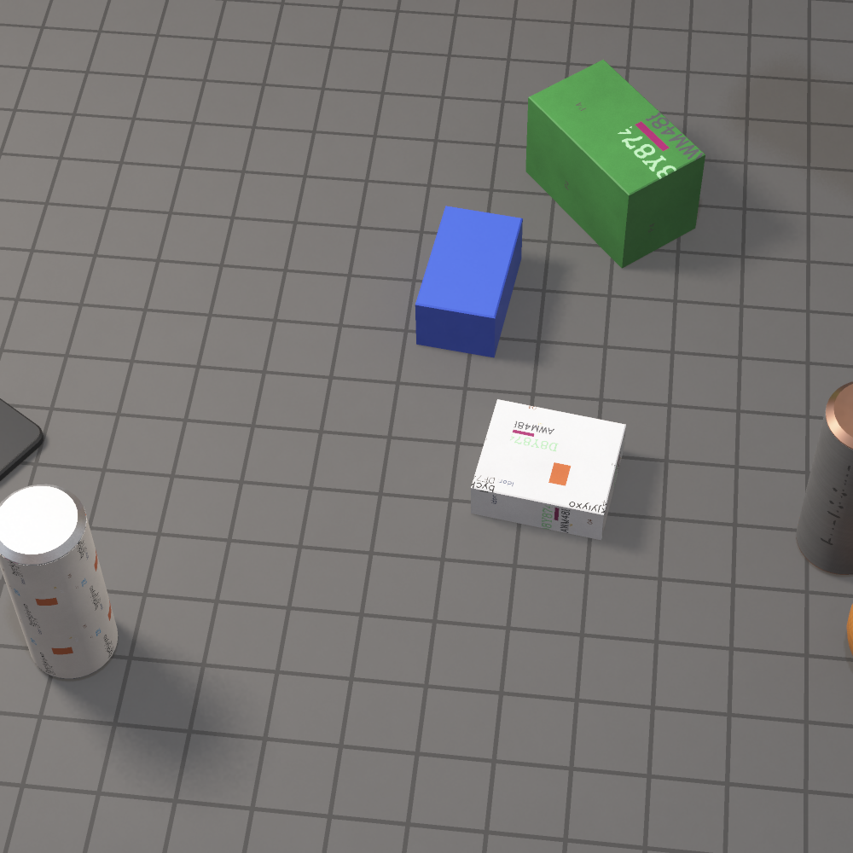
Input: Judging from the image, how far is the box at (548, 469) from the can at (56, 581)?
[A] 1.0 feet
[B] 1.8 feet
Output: [A]
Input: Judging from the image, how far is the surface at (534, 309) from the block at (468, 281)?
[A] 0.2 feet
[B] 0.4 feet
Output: [A]
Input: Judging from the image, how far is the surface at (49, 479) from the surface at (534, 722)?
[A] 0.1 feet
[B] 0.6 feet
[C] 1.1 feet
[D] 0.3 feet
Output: [C]
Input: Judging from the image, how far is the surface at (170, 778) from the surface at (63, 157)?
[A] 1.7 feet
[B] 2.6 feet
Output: [A]
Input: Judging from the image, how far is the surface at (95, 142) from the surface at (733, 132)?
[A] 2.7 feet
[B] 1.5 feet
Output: [B]
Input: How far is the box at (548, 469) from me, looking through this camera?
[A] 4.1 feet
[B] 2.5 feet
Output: [A]
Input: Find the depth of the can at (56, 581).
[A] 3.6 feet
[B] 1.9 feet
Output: [A]
